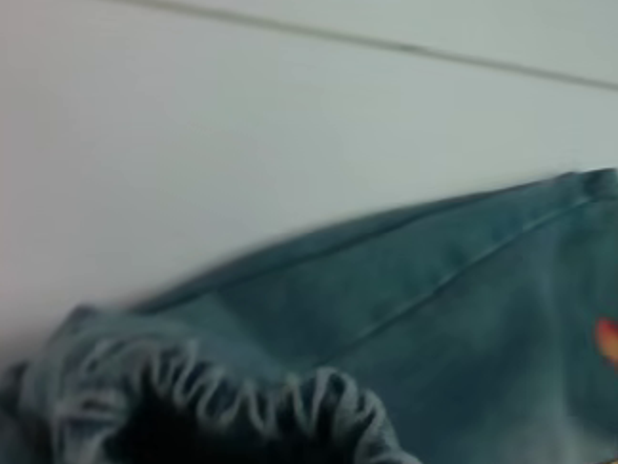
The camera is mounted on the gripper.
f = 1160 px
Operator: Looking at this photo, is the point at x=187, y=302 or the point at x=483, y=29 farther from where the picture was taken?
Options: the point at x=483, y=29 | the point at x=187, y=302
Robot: the point at x=483, y=29
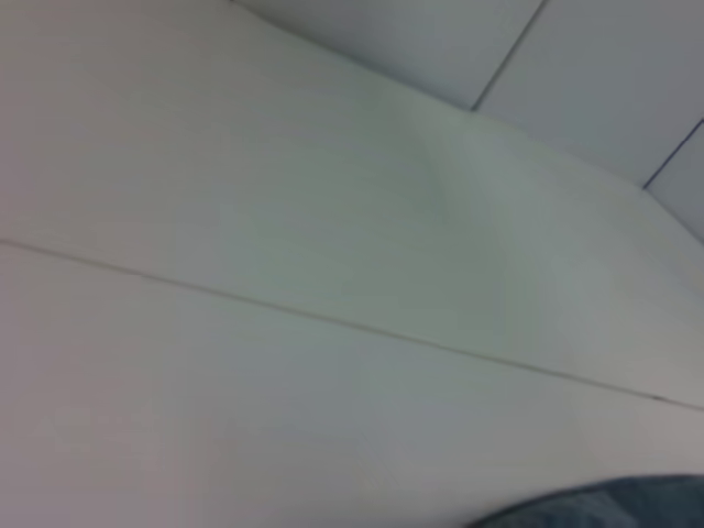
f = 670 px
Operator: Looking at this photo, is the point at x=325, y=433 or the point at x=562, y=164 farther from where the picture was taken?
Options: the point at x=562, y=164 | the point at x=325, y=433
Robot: the point at x=562, y=164
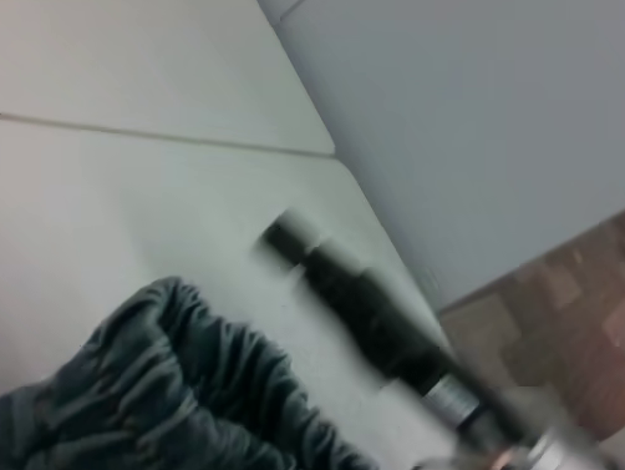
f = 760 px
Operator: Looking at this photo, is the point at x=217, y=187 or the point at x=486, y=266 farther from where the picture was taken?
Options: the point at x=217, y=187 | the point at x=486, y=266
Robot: the point at x=486, y=266
